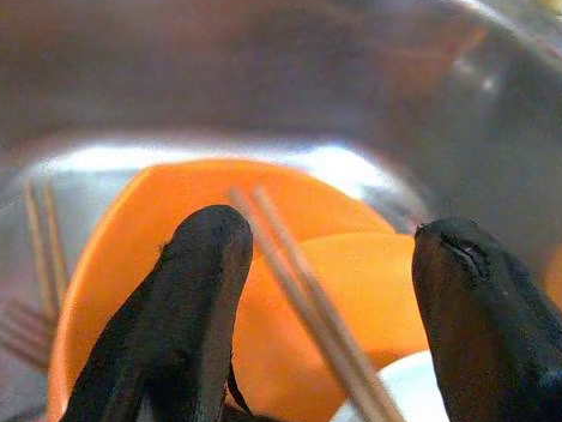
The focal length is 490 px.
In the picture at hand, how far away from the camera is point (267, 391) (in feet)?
0.692

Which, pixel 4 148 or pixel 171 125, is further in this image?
pixel 171 125

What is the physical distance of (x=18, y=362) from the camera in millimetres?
227

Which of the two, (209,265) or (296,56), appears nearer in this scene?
(209,265)

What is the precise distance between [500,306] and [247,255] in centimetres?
4.9

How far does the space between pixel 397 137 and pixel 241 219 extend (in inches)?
10.56

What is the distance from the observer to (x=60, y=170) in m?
0.282

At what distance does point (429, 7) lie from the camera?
0.290m

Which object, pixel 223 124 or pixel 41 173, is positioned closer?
pixel 41 173

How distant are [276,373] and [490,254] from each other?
0.155 meters

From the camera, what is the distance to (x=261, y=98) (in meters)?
0.315

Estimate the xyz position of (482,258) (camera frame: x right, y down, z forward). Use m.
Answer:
(0.034, 0.008, 0.080)

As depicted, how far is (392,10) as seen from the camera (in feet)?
0.955

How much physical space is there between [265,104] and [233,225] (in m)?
0.238

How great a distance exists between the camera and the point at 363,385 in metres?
0.182

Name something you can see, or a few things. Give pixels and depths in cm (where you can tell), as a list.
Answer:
- sticks (324, 327)
- fork (25, 327): 23.8 cm

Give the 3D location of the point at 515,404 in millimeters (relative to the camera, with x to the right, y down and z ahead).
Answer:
(31, 25, 63)

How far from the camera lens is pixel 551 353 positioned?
0.205 feet
